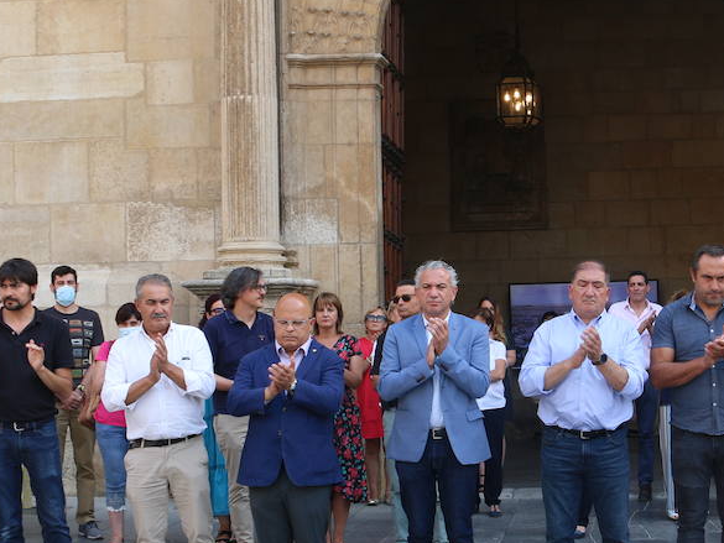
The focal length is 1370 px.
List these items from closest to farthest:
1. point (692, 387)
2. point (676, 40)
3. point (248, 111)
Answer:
point (692, 387) < point (248, 111) < point (676, 40)

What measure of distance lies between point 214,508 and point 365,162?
4165 mm

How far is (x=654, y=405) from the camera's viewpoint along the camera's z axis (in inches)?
441

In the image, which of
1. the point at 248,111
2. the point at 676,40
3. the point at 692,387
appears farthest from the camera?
the point at 676,40

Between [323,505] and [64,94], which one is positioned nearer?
[323,505]

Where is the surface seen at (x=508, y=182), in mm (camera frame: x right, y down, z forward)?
(2103, -1276, 19644)

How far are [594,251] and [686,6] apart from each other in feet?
12.2

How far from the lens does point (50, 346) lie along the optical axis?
301 inches

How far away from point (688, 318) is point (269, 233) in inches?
239

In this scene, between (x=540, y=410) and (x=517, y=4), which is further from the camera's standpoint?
(x=517, y=4)

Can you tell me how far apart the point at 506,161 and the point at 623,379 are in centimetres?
1314

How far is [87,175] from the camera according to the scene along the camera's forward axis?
13.2 m

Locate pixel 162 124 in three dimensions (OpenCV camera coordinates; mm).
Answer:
(-1837, -1358, 13062)

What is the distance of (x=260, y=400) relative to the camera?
6881 mm

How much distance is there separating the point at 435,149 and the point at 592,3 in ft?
10.1

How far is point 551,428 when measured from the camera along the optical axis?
6953mm

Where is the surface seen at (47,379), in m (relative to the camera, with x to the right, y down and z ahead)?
(-1.68, 0.58, 7.50)

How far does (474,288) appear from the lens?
19.7 meters

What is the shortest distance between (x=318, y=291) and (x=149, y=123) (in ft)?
7.50

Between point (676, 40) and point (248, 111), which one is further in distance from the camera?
point (676, 40)

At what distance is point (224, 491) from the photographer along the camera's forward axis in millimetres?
9597

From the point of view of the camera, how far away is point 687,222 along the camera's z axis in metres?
19.0

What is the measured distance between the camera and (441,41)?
20.1 metres
